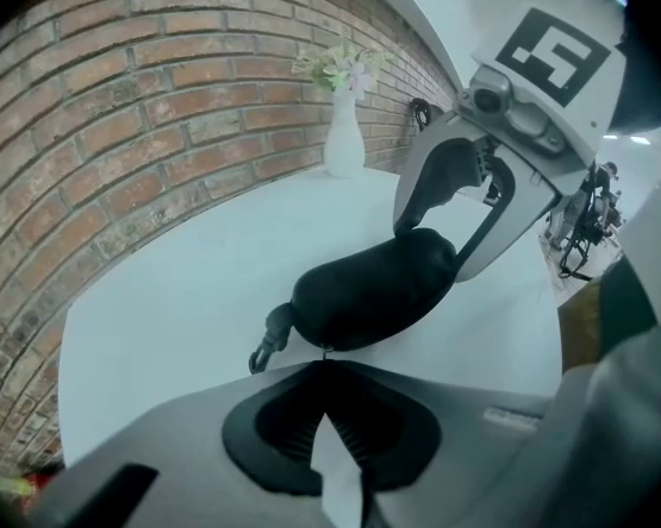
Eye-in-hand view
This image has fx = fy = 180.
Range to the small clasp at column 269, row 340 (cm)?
Looks like 11.8cm.
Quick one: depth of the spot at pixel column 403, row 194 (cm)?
14.5cm from the camera.
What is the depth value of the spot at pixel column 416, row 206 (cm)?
Roughly 14.3cm.
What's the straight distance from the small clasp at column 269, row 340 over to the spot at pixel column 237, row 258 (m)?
approx 0.143m
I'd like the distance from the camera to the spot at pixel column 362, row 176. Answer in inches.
The camera is 17.8in from the spot at pixel column 362, row 176.
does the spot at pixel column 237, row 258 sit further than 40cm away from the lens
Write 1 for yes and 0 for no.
0
